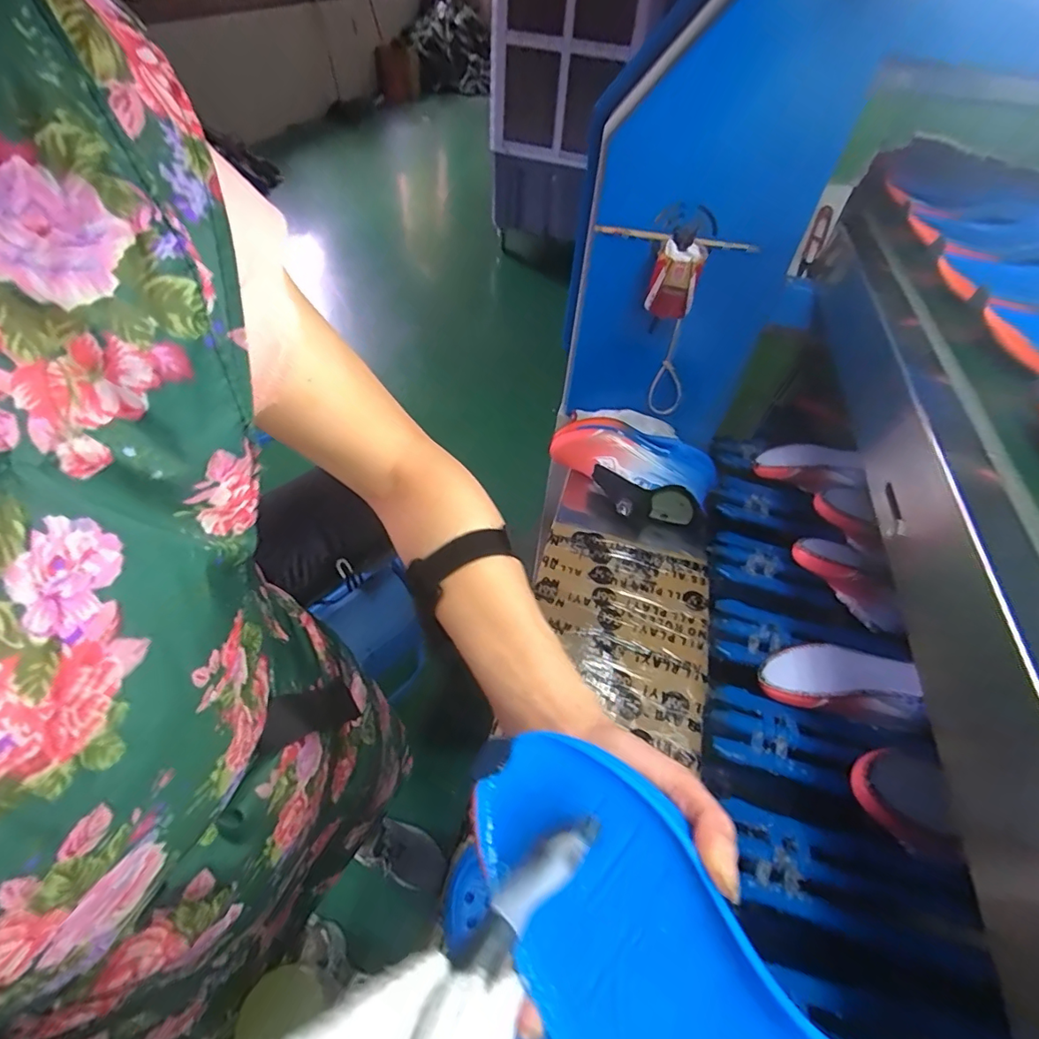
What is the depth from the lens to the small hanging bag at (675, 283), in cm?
73.0
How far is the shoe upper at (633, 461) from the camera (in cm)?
83.3
